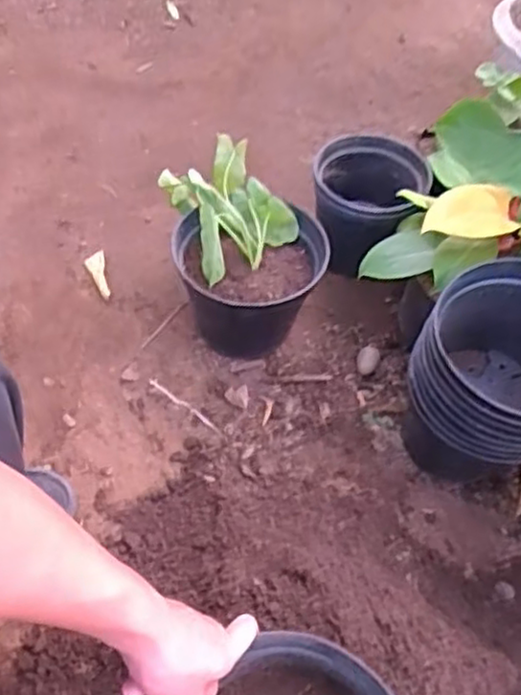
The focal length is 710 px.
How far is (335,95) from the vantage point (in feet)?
3.74

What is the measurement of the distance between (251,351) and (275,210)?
164 mm

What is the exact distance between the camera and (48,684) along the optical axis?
0.62 metres

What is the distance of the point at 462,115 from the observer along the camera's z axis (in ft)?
2.24

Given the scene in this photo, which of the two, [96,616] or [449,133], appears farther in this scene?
[449,133]

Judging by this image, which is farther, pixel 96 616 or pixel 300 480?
pixel 300 480

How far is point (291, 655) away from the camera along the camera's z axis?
1.663 feet

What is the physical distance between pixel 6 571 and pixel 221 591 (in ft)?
1.00

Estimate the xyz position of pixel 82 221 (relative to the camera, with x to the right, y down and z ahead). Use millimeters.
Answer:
(-233, -161, 936)

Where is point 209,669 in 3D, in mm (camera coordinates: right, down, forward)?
(-32, 203, 433)

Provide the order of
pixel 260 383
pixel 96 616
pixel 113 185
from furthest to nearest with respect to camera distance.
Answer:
pixel 113 185, pixel 260 383, pixel 96 616

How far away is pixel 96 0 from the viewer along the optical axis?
1143 mm

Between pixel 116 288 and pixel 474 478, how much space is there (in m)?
0.49

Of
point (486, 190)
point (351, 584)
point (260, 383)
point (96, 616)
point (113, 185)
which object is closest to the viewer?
point (96, 616)

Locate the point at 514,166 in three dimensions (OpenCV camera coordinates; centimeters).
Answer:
(22.9, -16.2, 67.8)

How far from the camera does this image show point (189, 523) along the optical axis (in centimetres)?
70.1

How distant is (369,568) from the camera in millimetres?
632

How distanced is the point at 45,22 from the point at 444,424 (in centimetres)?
86.8

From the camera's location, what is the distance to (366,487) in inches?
31.16

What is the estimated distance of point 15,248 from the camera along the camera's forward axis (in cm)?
90.0

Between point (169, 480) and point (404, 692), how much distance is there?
329 millimetres

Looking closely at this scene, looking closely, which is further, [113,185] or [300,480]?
[113,185]

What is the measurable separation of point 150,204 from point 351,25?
0.50m
